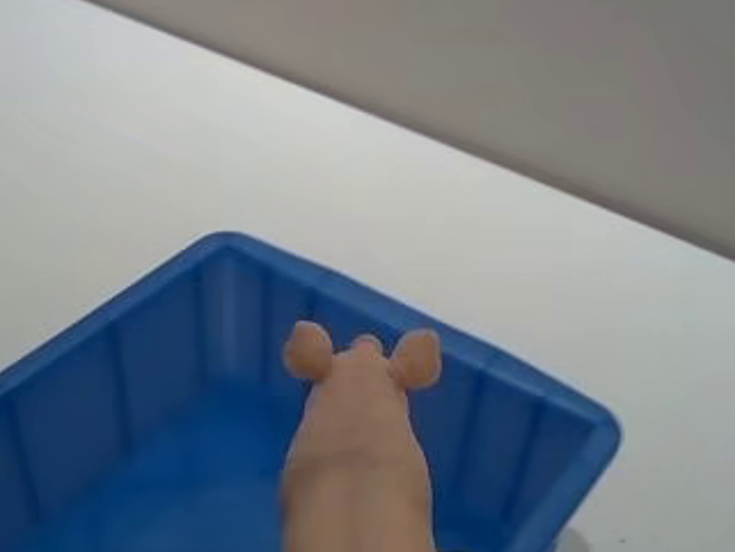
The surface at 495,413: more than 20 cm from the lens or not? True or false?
true

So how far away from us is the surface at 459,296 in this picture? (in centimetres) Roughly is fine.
about 47 cm

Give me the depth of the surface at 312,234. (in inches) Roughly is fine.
about 20 in

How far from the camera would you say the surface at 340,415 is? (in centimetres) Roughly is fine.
about 17 cm

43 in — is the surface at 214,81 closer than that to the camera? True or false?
true

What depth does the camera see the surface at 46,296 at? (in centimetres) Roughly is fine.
about 44 cm

